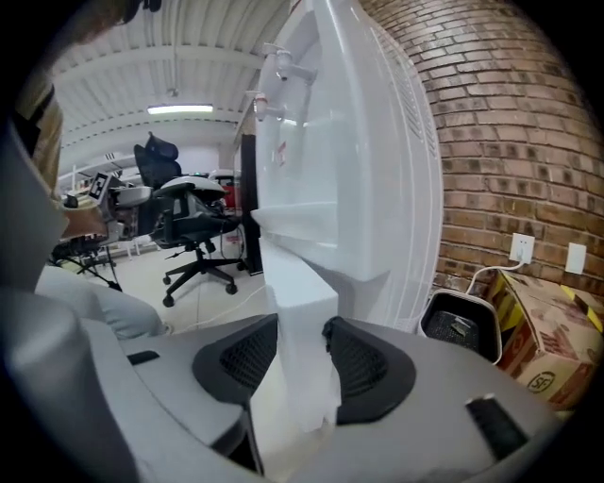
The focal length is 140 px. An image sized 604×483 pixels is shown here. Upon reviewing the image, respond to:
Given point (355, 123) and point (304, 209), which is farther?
point (304, 209)

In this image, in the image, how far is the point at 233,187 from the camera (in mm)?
1210

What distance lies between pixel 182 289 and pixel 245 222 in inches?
24.94

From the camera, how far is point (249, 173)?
0.91m

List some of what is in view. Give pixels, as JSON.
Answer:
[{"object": "small bin", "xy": [459, 324]}]

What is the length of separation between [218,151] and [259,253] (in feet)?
12.62

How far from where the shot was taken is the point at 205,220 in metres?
0.66

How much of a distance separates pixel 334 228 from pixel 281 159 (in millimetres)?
186

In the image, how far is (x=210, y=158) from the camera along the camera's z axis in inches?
121.64

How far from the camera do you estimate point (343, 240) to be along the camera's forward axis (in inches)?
4.32

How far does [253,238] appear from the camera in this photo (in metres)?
1.01

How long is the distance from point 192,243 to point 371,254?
1.06 meters

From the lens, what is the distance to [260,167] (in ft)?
0.95

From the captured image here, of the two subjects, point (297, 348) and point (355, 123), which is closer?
point (355, 123)

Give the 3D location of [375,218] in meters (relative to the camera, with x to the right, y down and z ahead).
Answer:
(0.048, -0.018, 0.091)

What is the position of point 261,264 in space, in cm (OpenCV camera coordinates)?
(-33.1, 15.6, 107.5)

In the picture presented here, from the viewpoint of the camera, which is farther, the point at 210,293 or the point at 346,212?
the point at 210,293

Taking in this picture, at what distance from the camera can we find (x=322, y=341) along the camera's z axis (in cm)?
9.9
